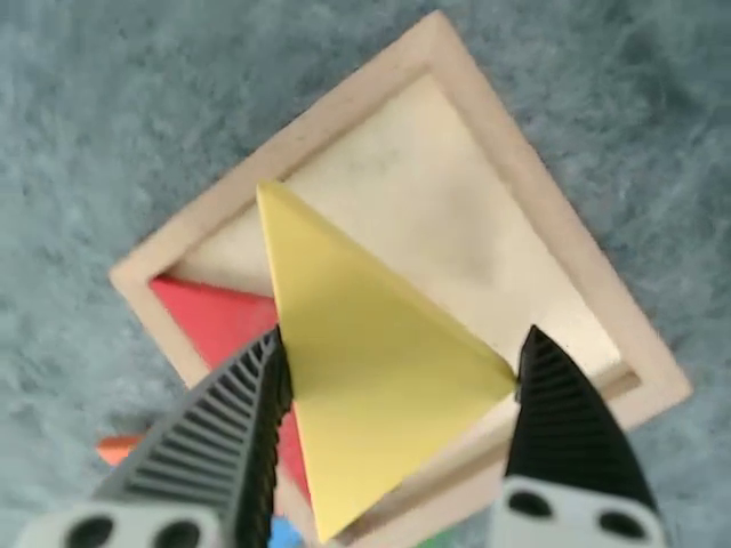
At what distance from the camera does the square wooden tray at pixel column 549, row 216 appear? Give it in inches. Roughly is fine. 5 in or so.
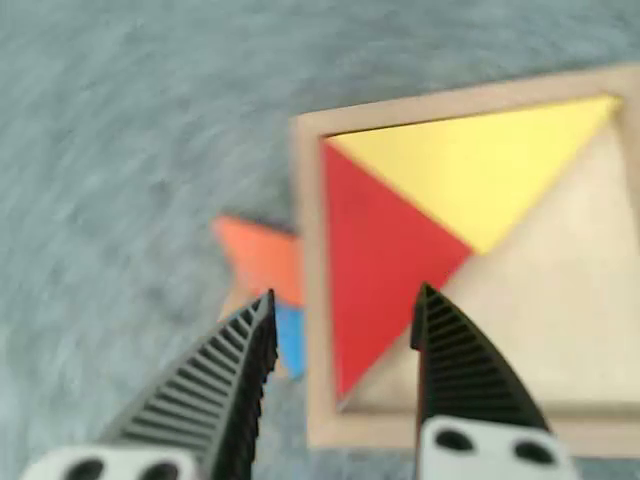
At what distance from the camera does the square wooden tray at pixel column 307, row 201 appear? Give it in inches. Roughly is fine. 7 in or so.
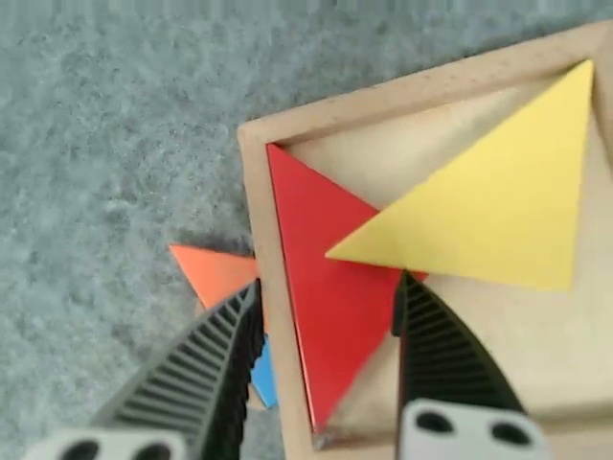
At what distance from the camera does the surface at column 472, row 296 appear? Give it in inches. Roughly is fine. 6 in or so.
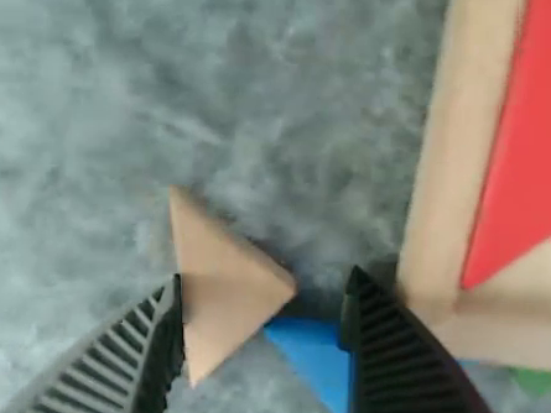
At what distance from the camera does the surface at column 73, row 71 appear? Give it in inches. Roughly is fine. 4 in or so.
